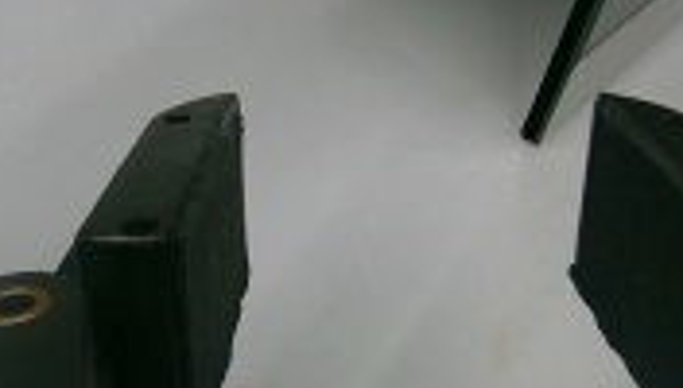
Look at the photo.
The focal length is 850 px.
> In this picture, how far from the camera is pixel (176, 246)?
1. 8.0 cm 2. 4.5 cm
1
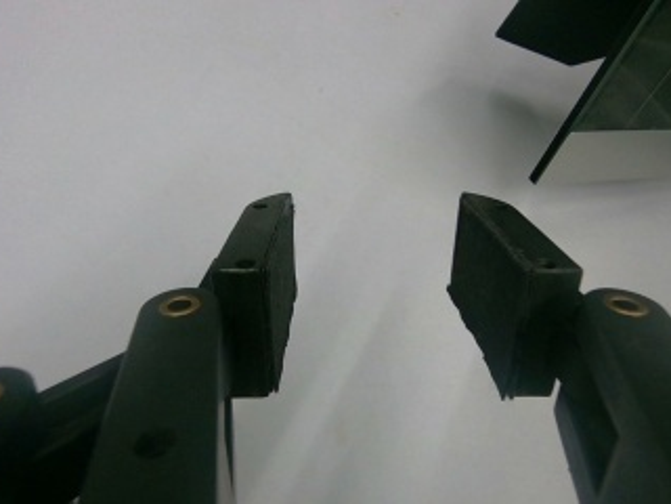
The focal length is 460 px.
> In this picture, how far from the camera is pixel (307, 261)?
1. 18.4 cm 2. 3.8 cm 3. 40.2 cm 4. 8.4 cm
1
